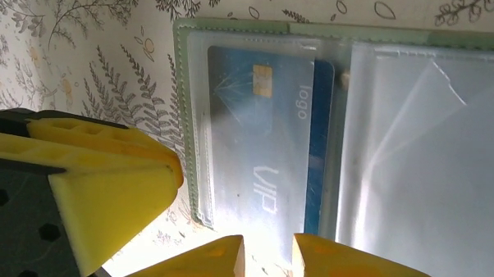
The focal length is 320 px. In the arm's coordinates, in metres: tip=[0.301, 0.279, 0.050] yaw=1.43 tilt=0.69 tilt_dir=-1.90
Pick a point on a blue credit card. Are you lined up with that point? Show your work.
Blue credit card: pixel (259, 90)
Going straight down, the gripper lands at: (326, 200)
Gap right in the image ≈ -0.032 m
Gap up in the image ≈ 0.038 m
Image right, in the arm's axes = (cos(yaw), sin(yaw)) = (cos(1.43), sin(1.43)) = (0.140, 0.990)
Image up, in the arm's axes = (-sin(yaw), cos(yaw)) = (-0.990, 0.140)
Move = gap right × image right + gap up × image up = -0.032 × (0.140, 0.990) + 0.038 × (-0.990, 0.140) = (-0.042, -0.026) m
Goal = tip + move = (0.301, 0.279) + (-0.042, -0.026) = (0.259, 0.253) m
Length of the move = √((-0.042)² + (-0.026)²) = 0.049 m
Lined up (within 0.02 m)? 0.049 ≥ 0.02, so no
